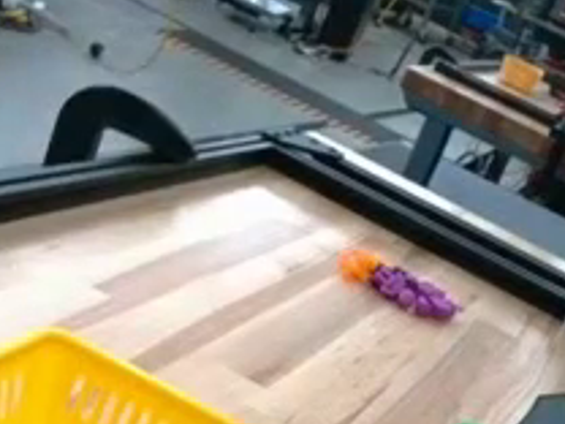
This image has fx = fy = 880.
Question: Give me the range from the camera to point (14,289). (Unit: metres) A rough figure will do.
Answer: 0.49 metres.

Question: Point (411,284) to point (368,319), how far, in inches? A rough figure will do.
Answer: 3 inches.

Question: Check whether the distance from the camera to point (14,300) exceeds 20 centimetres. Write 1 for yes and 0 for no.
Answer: 1

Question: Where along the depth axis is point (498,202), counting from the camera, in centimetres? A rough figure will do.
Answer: 171 centimetres.

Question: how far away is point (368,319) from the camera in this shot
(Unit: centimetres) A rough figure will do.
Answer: 60 centimetres.

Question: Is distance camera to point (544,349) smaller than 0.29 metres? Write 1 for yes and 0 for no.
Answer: 0

